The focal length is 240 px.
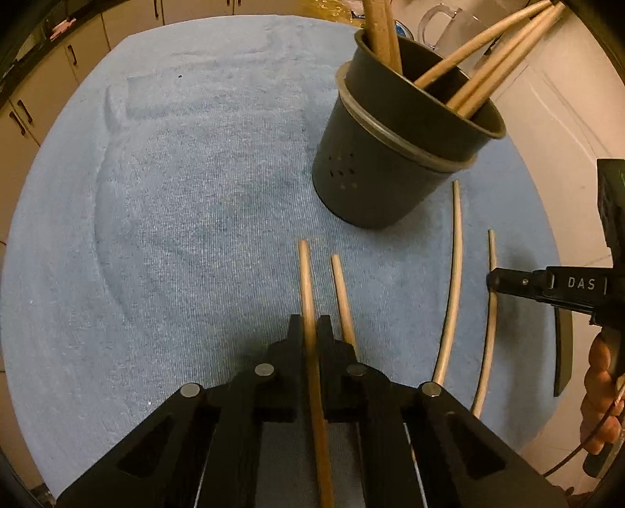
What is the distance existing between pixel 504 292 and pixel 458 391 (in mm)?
84

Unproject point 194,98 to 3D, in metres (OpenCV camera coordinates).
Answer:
(-0.101, -0.141, 0.156)

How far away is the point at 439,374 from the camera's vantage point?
5.13 inches

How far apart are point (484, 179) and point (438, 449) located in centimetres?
27.4

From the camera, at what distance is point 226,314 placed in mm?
120

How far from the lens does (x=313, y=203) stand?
0.15 m

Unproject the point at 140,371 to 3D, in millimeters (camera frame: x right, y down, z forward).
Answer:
(-95, 61, 99)

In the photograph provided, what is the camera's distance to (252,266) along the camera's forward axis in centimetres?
13.0

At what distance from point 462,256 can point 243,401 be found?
182 mm

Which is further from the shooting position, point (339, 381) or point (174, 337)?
point (174, 337)

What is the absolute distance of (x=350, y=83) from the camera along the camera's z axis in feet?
0.27

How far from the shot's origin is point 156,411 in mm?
52

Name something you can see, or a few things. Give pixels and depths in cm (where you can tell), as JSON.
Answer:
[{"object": "dark holder", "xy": [375, 172]}, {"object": "blue towel", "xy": [176, 195], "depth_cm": 13.1}]

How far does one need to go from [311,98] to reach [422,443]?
240 mm

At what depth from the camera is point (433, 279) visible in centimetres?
15.4

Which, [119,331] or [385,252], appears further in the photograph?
[385,252]

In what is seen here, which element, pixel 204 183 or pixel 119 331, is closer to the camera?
pixel 119 331

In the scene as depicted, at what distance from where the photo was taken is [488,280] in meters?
0.16
